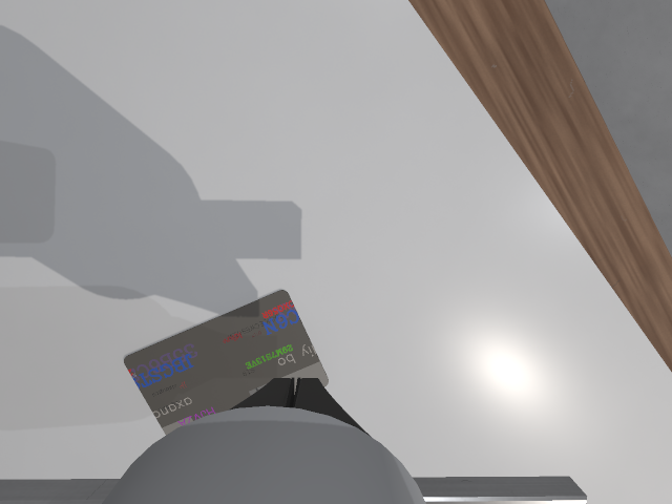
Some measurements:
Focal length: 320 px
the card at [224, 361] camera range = 15.7 cm.
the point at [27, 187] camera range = 14.1 cm.
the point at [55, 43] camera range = 13.3 cm.
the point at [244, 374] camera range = 15.8 cm.
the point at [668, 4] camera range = 34.6 cm.
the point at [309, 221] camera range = 14.9 cm.
